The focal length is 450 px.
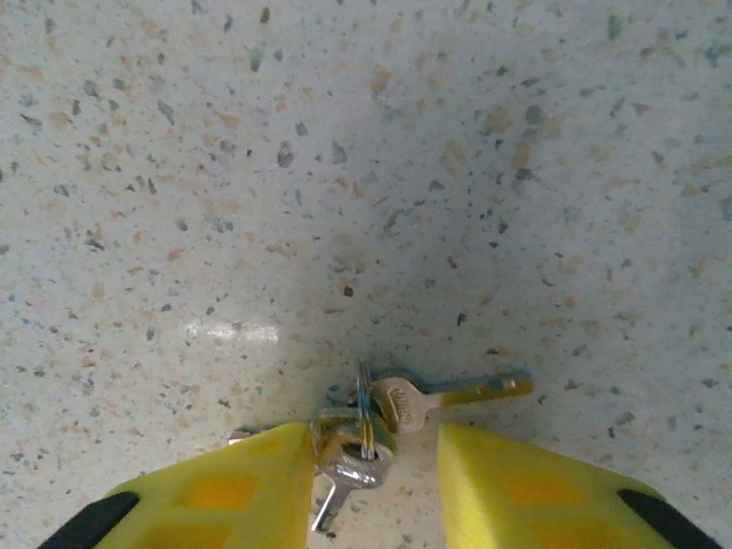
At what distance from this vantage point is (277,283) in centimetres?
8.9

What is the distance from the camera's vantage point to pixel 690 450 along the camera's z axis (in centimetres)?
8.6

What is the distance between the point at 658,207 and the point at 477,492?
5.4 cm

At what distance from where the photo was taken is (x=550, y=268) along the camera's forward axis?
7.9 centimetres

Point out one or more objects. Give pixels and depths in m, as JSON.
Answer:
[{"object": "key", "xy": [399, 402], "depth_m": 0.092}]

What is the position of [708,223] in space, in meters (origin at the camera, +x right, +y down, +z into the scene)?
(0.056, -0.009, 0.073)

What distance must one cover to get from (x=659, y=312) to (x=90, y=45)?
11.2 centimetres

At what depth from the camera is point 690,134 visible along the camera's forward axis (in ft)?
0.23

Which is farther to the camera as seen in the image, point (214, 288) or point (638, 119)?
point (214, 288)

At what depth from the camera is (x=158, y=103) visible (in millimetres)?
81

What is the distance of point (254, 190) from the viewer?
0.274 feet

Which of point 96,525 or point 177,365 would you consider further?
point 177,365

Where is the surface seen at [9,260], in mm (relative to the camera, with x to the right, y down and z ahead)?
(-79, -4, 98)

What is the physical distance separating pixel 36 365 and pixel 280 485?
0.257 feet

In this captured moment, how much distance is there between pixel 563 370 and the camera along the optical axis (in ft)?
0.28

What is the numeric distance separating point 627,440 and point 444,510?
39 mm

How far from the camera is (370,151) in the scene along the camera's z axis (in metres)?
0.08

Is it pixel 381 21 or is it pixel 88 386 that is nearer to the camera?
pixel 381 21
